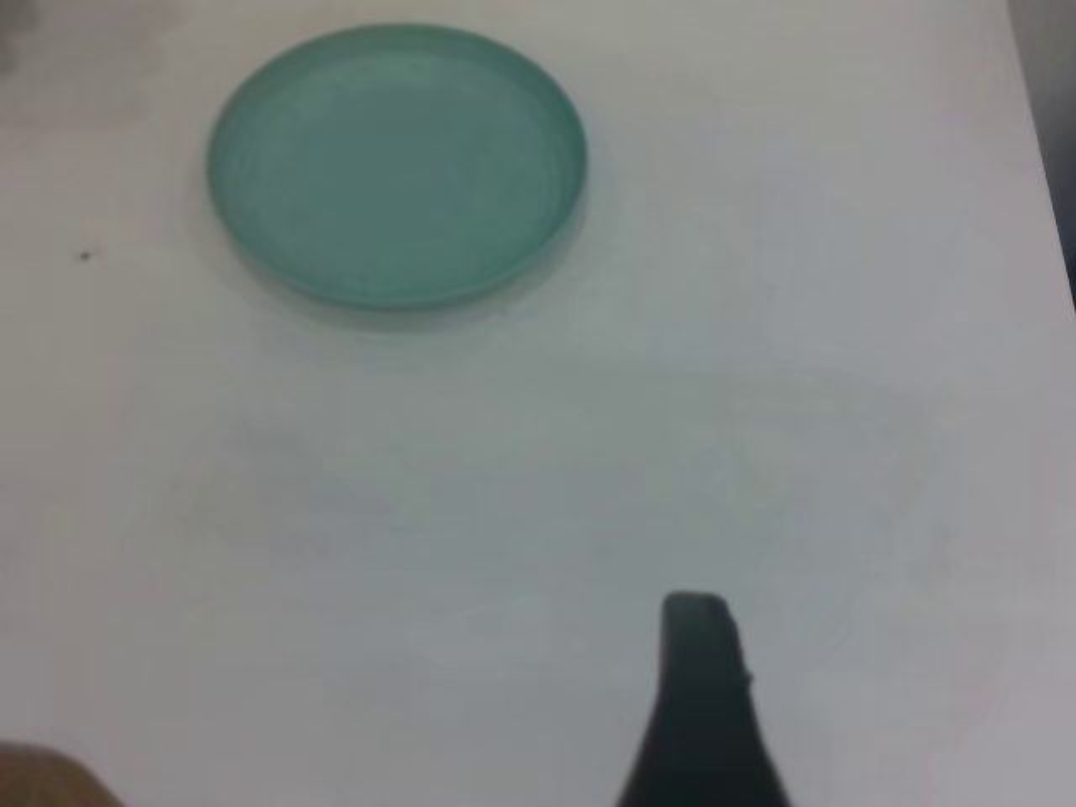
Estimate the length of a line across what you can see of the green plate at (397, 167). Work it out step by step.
Real size ~ 20.3 cm
Edge pixels: (209, 167), (585, 167)
Apparent size = 585 - 209 = 376 px
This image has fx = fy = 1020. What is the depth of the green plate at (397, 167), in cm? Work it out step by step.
Depth = focal length * real size / apparent size = 1020 * 20.3 / 376 = 55.1 cm
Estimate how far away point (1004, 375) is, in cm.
50.8
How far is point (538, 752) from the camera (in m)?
0.411
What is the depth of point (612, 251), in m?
0.543
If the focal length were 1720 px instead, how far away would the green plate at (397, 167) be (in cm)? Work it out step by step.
Depth = focal length * real size / apparent size = 1720 * 20.3 / 376 = 92.9 cm
